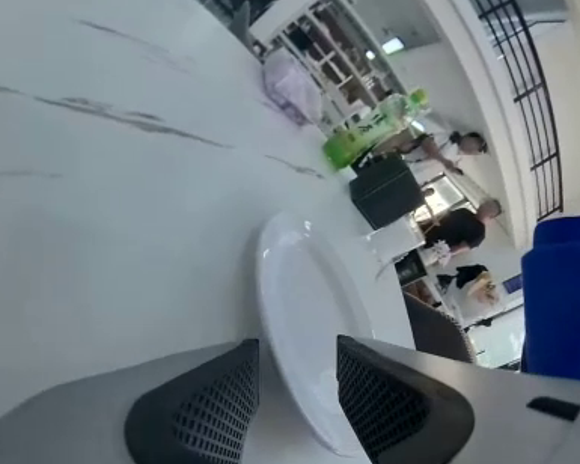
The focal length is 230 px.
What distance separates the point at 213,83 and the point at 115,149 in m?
0.17

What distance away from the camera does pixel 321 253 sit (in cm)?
21.6

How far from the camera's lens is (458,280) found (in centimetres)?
354.3

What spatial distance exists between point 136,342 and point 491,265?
17.348 feet

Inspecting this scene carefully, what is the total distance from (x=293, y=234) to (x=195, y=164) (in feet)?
0.32

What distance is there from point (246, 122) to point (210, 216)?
0.493ft

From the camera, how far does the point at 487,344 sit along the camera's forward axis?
2.93m

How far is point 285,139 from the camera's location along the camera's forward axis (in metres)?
0.31

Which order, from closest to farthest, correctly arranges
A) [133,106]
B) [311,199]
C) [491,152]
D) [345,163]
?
1. [133,106]
2. [311,199]
3. [345,163]
4. [491,152]

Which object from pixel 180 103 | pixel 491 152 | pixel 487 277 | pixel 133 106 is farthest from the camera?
pixel 487 277

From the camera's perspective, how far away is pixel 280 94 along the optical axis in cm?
33.2

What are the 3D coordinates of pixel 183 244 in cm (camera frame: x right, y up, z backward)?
(-5.7, -0.7, -11.5)

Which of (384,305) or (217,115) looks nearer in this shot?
(217,115)

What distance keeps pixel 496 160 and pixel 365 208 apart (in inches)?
153.08

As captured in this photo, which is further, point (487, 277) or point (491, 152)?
point (487, 277)

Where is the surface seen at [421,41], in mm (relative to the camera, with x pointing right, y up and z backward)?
(2073, 3018, -2656)

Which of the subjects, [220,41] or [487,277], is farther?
[487,277]

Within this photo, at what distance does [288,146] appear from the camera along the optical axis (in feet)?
0.99

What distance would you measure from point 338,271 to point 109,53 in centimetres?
27.6

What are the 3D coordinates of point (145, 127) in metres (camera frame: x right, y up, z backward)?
(-0.094, 0.067, -0.126)

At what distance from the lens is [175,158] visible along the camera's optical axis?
0.14 metres

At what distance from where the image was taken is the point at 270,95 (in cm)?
33.9

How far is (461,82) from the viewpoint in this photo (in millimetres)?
2302
